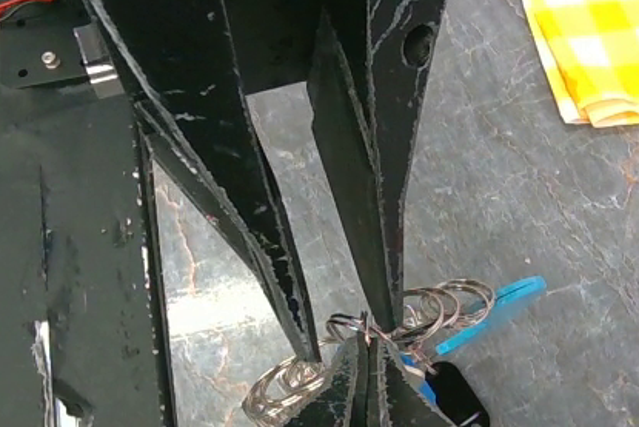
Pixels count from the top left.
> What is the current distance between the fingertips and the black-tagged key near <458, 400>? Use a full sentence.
From the end effector fingertips to the black-tagged key near <458, 400> it is 7.8 inches.
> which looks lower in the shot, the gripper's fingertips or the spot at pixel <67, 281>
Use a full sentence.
In the shot, the gripper's fingertips appear lower than the spot at pixel <67, 281>.
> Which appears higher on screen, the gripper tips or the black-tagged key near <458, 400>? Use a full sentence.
In the camera image, the gripper tips appear higher than the black-tagged key near <458, 400>.
